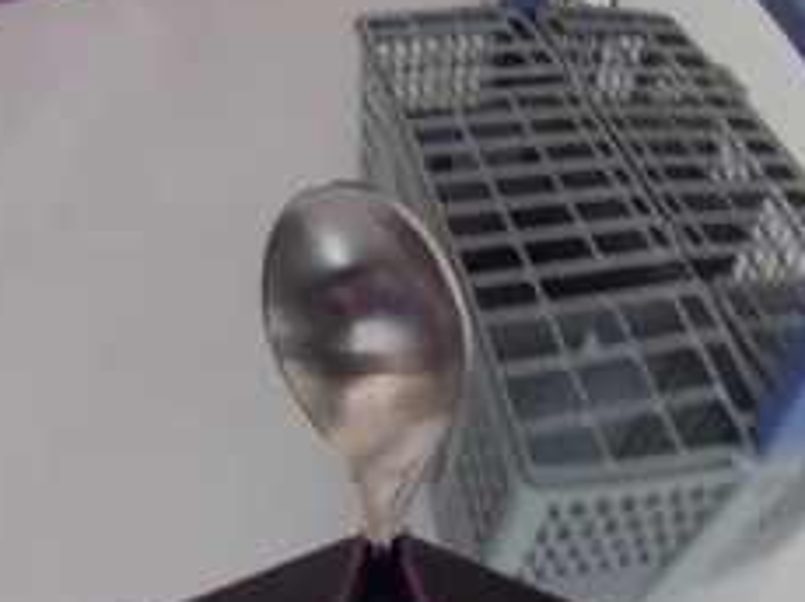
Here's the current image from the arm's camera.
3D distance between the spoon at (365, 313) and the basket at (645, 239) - 15 cm
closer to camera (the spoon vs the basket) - The spoon
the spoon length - 4 cm
